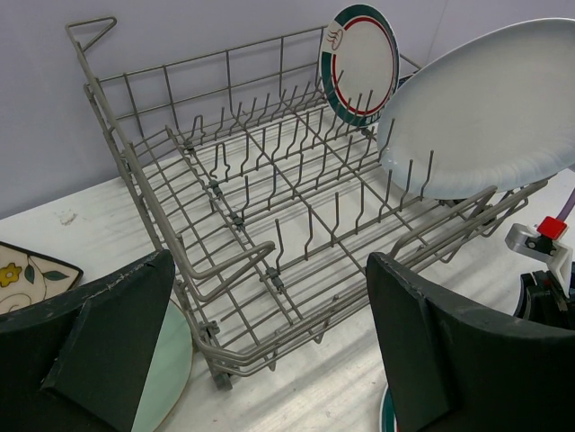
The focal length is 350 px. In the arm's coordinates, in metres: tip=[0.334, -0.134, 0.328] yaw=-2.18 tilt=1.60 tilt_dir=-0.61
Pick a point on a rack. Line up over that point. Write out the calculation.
Rack: at (270, 200)
Going straight down, the gripper lands at: (265, 423)
Gap right in the image ~ -0.002 m
Gap up in the image ~ 0.323 m
Image right, in the arm's axes = (cos(yaw), sin(yaw)) = (cos(-2.18), sin(-2.18)) = (-0.572, -0.820)
Image up, in the arm's axes = (-sin(yaw), cos(yaw)) = (0.820, -0.572)
Move = gap right * image right + gap up * image up = -0.002 * (-0.572, -0.820) + 0.323 * (0.820, -0.572) = (0.266, -0.183) m
New position = tip + move = (0.334, -0.134) + (0.266, -0.183) = (0.600, -0.317) m
Distance to move = sqrt(0.266**2 + (-0.183)**2) = 0.323 m
Already lined up (within 0.02 m)? 0.323 >= 0.02, so no
